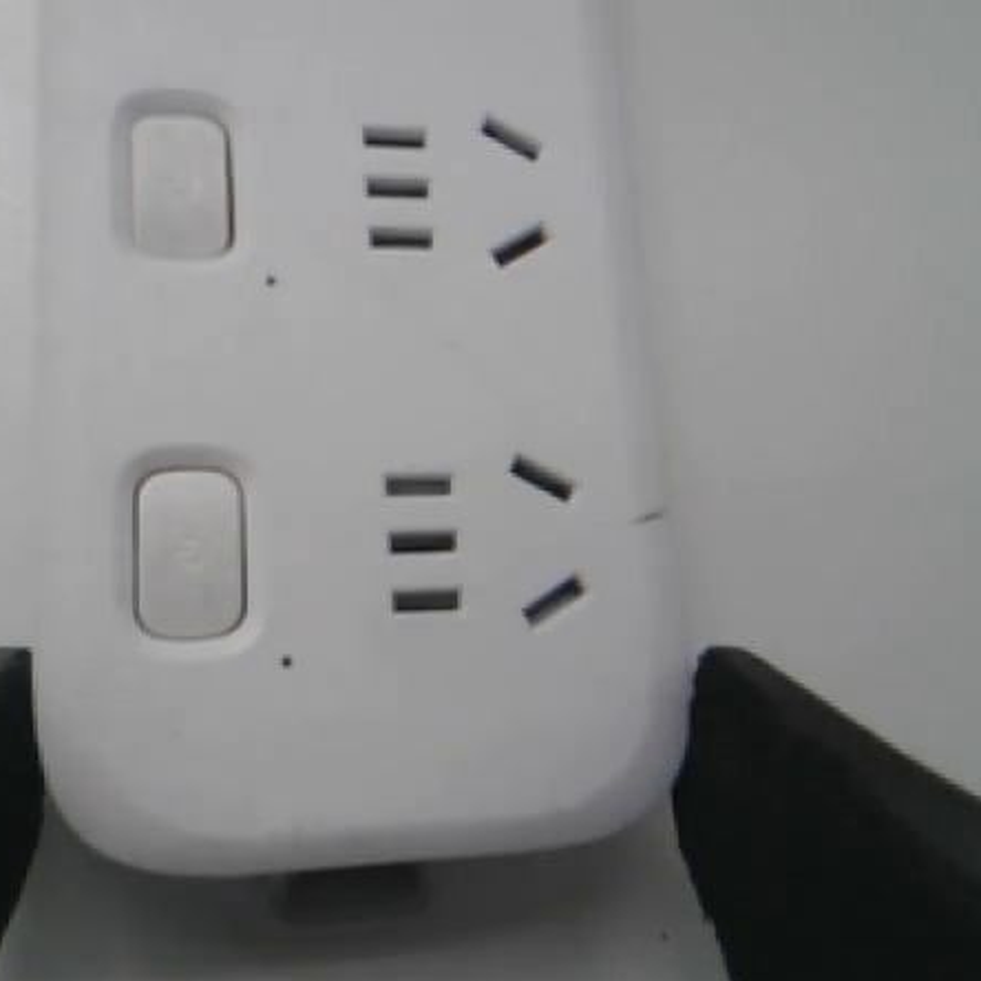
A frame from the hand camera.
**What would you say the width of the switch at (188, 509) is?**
Just about 0.011m.

